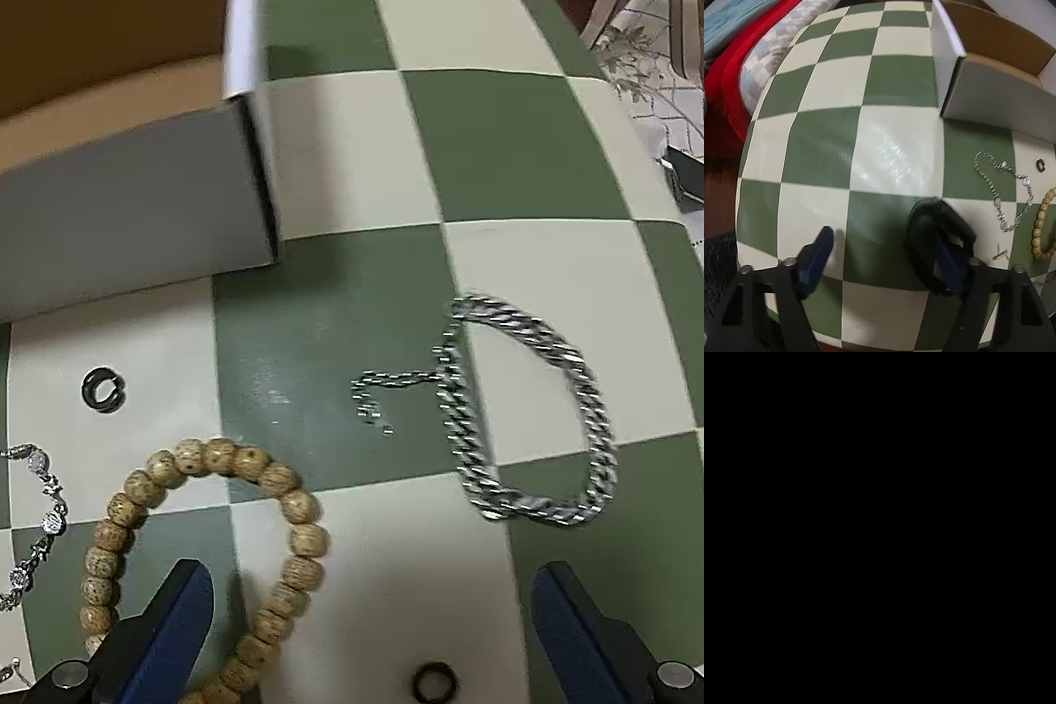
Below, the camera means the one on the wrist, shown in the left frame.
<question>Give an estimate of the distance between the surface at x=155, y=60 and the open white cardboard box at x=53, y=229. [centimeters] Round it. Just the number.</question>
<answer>12</answer>
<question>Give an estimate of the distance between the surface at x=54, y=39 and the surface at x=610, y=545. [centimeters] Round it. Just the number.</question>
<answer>28</answer>
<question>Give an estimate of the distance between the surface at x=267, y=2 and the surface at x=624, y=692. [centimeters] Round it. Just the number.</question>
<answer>29</answer>
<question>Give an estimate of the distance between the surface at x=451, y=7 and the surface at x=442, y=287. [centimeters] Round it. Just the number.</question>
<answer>16</answer>
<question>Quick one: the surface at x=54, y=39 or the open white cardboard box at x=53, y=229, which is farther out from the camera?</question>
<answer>surface at x=54, y=39</answer>
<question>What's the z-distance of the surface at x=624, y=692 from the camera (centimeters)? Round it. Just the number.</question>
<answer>6</answer>
